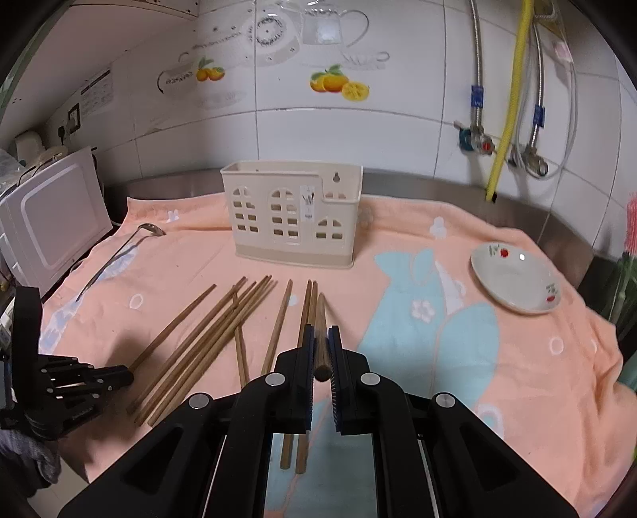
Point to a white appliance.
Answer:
[52, 223]

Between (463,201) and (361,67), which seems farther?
(463,201)

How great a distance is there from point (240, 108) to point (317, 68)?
0.158 m

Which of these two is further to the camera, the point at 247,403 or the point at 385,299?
the point at 385,299

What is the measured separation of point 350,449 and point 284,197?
29.2cm

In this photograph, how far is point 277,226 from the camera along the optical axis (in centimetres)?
33.6

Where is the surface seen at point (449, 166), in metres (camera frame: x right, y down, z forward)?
(0.243, -0.193, 0.376)

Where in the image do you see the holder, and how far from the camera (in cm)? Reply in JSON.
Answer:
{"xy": [291, 215], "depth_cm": 32.1}

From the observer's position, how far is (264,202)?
31.7 cm

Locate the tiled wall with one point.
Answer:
(481,59)

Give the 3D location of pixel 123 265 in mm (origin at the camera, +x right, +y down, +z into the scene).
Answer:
(-367, -11, 357)

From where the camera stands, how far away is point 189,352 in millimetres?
236

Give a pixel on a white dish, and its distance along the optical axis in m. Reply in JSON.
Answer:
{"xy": [518, 279], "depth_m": 0.325}

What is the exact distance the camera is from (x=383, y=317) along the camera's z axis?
28.8 centimetres

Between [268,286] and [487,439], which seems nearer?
[487,439]

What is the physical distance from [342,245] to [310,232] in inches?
1.93

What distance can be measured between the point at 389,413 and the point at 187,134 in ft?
1.807

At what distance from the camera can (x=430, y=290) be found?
1.069ft

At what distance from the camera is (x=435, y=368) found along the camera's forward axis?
0.227 m

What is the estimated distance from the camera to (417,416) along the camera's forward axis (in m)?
0.062

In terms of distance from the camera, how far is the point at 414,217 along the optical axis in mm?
413
